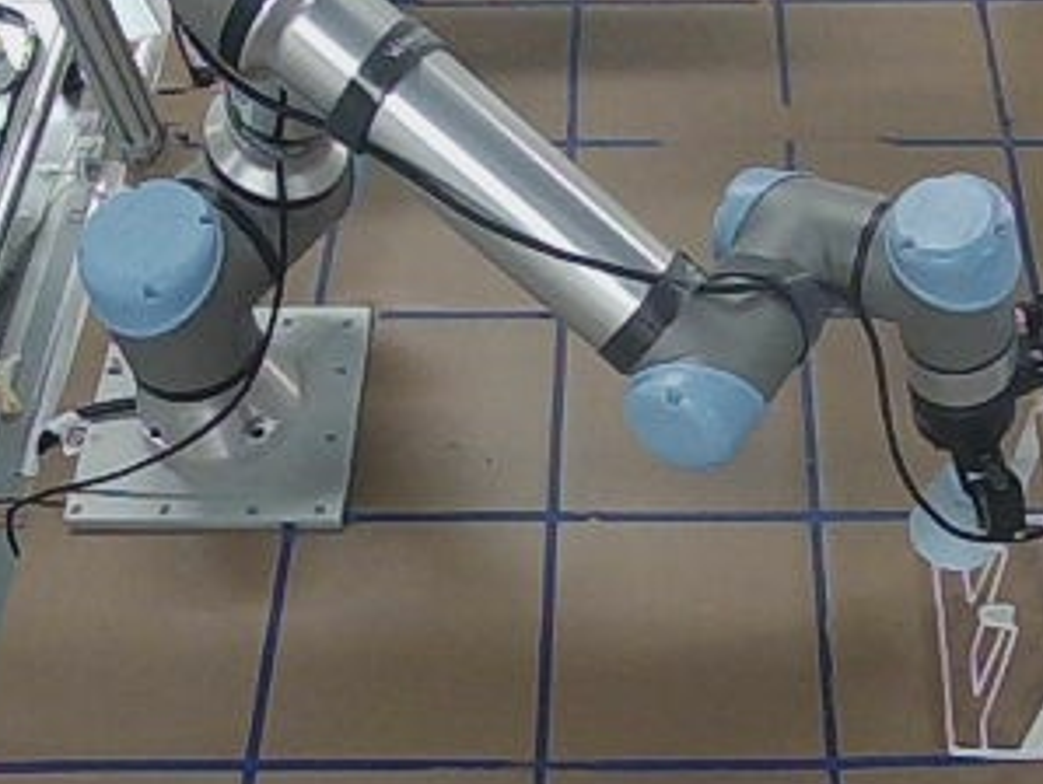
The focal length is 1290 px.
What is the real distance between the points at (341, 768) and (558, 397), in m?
0.41
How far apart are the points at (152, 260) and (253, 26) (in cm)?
38.3
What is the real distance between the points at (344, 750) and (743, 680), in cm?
33.7
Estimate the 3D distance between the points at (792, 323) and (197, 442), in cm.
63.0
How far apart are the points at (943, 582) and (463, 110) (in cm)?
60.9
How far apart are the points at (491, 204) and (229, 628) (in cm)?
55.2
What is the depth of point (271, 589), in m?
1.15
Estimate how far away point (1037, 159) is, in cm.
139.9
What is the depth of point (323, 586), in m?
1.15
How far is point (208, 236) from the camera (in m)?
1.03
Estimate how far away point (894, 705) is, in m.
1.09
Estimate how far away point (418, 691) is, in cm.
109.4
